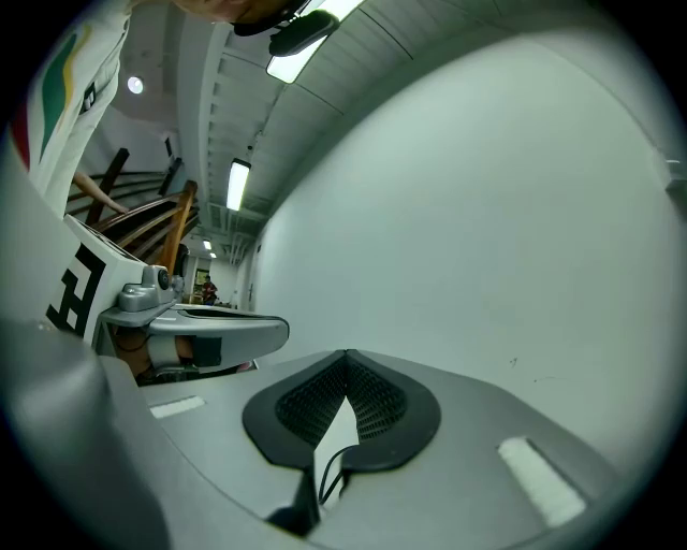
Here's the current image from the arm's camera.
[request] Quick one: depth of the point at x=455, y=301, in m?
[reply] roughly 0.336 m
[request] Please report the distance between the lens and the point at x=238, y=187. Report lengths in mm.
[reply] roughly 1627 mm
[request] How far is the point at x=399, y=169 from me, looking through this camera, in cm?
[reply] roughly 52.5 cm
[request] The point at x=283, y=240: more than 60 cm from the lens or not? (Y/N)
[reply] Y
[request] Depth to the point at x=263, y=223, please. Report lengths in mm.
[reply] roughly 2867 mm
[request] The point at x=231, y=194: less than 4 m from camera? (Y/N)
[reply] Y
